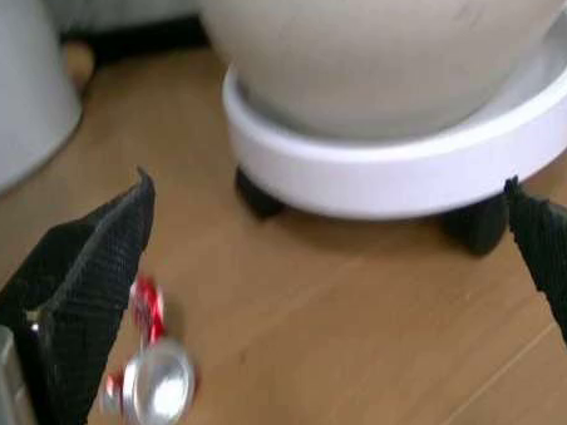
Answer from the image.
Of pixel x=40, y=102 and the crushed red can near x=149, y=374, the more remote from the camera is pixel x=40, y=102.
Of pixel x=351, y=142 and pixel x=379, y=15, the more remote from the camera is pixel x=351, y=142.
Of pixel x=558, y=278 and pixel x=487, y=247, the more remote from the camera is pixel x=487, y=247.
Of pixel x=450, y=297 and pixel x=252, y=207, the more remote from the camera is pixel x=252, y=207.
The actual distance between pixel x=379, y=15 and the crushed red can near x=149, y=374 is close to 0.281 metres.
